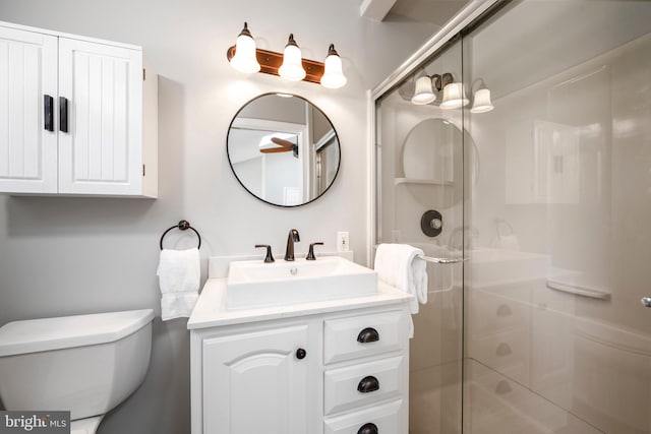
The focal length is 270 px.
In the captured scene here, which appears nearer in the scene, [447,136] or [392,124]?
[447,136]

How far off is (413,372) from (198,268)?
3.93 feet

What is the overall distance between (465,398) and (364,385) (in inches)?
19.2

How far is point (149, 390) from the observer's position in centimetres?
128

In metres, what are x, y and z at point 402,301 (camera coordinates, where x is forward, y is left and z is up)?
(1.08, -0.31, -0.34)

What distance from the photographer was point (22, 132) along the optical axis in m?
0.99

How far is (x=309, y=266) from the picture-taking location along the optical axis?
1.38m

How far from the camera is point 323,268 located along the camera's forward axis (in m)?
1.41

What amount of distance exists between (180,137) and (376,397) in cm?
147

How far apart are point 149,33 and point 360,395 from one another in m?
1.88

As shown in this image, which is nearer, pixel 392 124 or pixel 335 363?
pixel 335 363

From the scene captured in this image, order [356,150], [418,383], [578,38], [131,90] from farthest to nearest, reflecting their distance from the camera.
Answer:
[356,150] > [418,383] > [131,90] > [578,38]

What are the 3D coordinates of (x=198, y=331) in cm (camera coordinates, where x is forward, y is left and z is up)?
(85, 41, -37)

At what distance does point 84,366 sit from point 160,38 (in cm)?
147

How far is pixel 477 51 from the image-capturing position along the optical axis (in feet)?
3.43

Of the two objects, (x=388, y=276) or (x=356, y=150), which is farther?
(x=356, y=150)

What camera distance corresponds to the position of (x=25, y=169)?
99 centimetres

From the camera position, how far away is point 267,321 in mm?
927

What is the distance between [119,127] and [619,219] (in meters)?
1.74

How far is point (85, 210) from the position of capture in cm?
121

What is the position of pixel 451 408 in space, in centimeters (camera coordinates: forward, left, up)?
(121, -57, -87)

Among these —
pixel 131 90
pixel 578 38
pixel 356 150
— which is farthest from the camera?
pixel 356 150

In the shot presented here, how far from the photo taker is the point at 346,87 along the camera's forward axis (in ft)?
5.34
